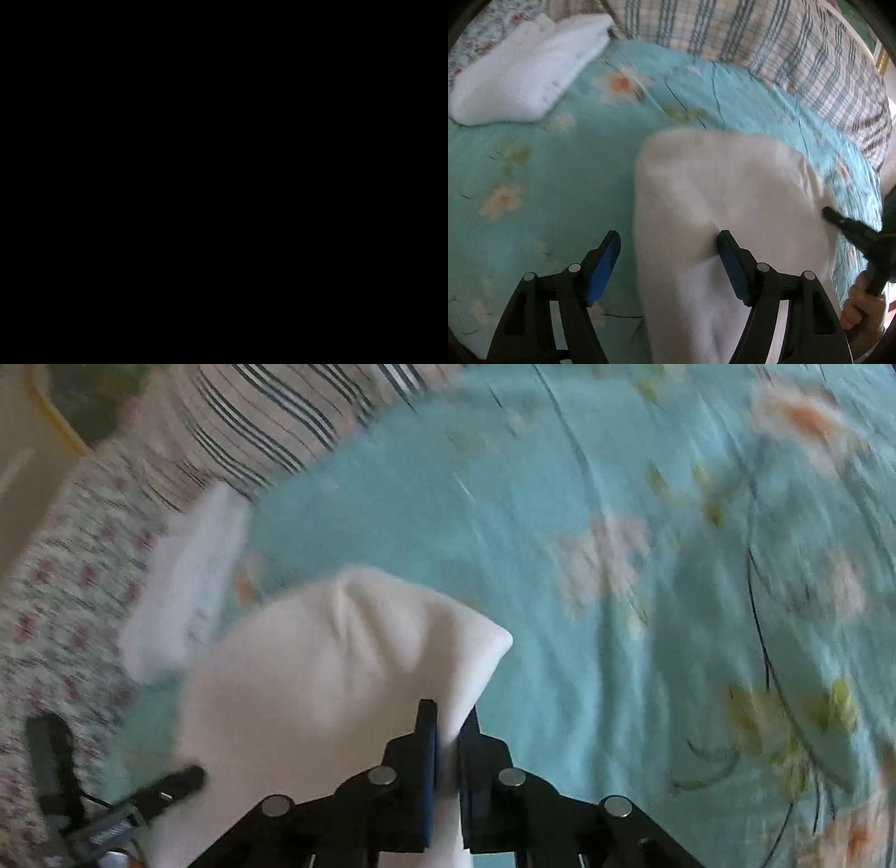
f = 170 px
| viewer distance to point (747, 210) | 12.5 centimetres |
| point (536, 89) camera distance | 15.5 centimetres |
| point (538, 268) camera range | 10.4 centimetres |
| point (564, 200) / point (747, 210) distance | 15.8 centimetres |
| lens-to-point (718, 292) distance | 8.8 centimetres |
| point (564, 200) camera range | 14.0 centimetres |
